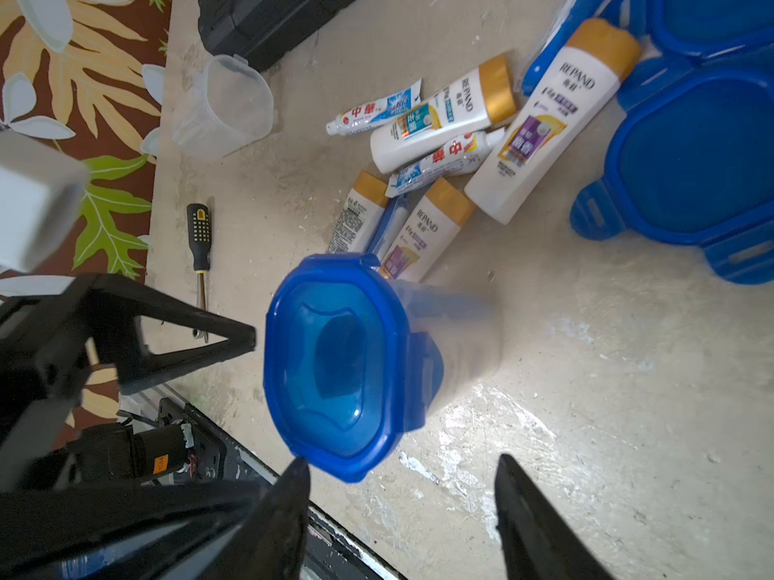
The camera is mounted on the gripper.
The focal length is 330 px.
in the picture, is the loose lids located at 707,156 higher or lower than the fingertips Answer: In the picture, the loose lids located at 707,156 appears higher than the fingertips.
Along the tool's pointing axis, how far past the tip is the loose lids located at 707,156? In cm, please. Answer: 12.5cm.
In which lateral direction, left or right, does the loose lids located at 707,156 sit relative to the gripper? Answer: Going by the photo, right.
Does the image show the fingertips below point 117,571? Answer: No.
